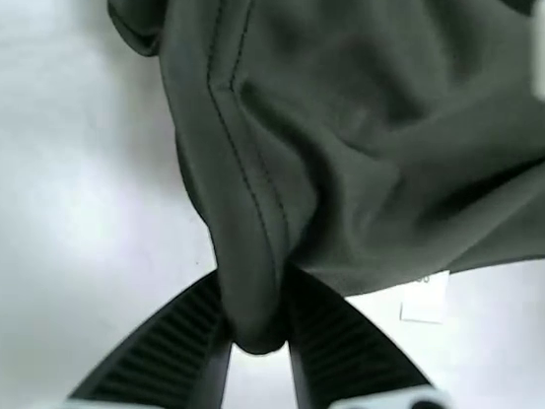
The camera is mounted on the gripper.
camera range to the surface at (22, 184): 6 inches
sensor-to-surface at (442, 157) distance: 6 inches
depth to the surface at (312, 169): 6 inches
